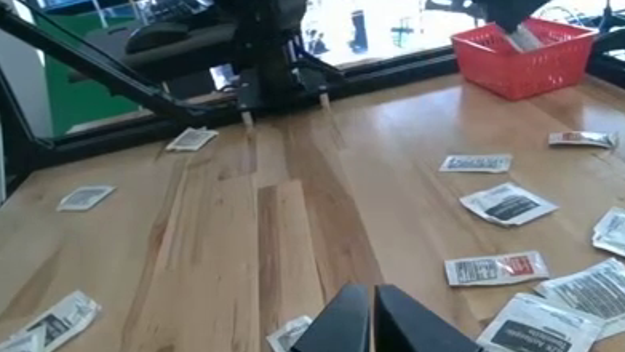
Q1. I want to know how far the spot at x=465, y=208 is from the camera. Answer in inches.
A1. Roughly 16.1 inches.

Q2. Is it the case that the spot at x=355, y=183 lies farther from the camera than the spot at x=342, y=74?
A2. No.

Q3. For the log: distance between the spot at x=465, y=208 and the spot at x=558, y=167 in inches?
A3. Roughly 3.9 inches.

Q4. Is the spot at x=558, y=167 nearer than 40 inches to the camera or not?
A4. Yes.

Q5. i need the depth for the spot at x=56, y=300
Answer in inches.
A5. Roughly 16.3 inches.

